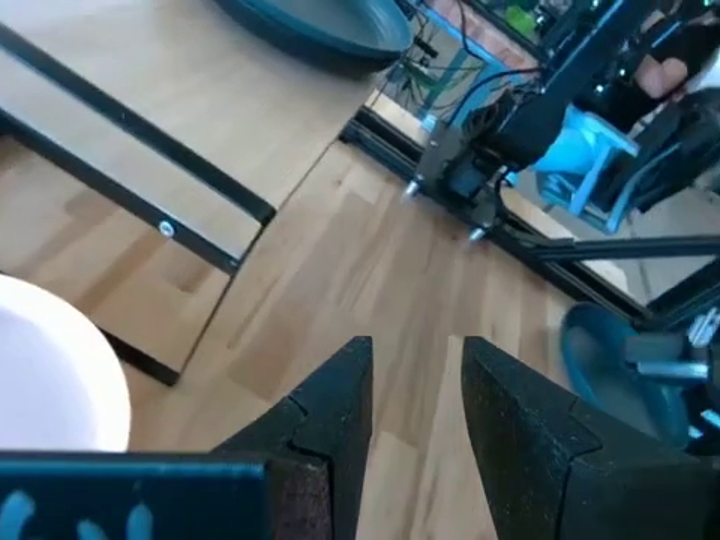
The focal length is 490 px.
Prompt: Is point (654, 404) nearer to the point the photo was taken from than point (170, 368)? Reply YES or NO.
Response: NO

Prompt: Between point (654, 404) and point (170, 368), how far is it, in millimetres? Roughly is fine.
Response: They're about 563 millimetres apart.

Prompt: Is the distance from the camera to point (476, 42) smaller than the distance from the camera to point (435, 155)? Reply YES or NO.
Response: NO

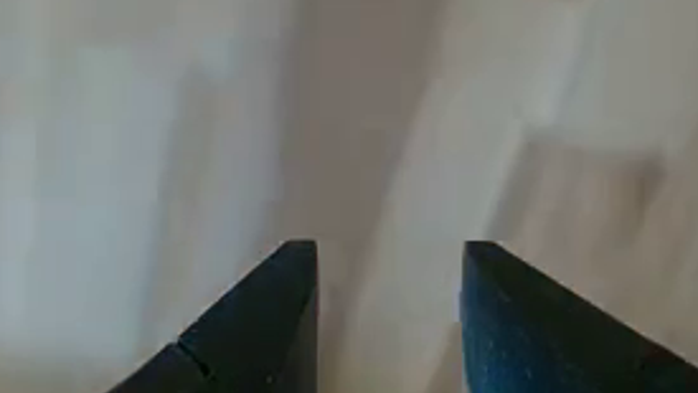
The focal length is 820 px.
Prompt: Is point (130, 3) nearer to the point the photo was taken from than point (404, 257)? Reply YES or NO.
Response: YES

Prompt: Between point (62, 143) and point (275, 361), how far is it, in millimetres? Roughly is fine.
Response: They're about 193 millimetres apart.

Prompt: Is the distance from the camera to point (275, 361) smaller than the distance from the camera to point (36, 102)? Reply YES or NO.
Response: YES

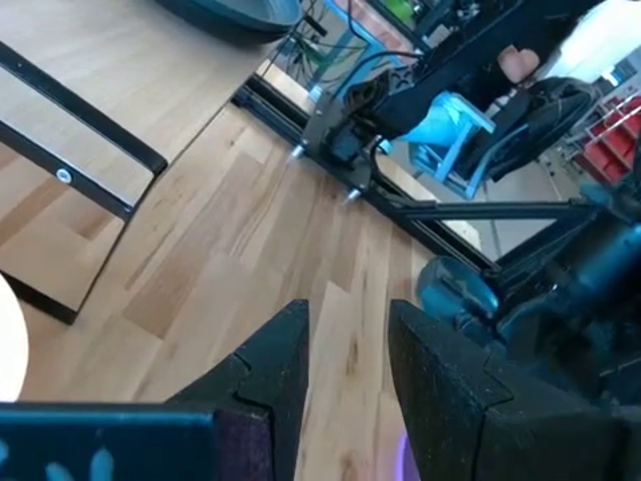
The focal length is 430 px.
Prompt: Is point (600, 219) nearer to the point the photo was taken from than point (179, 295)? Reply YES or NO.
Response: YES

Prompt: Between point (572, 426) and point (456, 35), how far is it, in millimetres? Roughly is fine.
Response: They're about 544 millimetres apart.

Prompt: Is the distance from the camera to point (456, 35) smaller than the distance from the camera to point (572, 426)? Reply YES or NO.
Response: NO

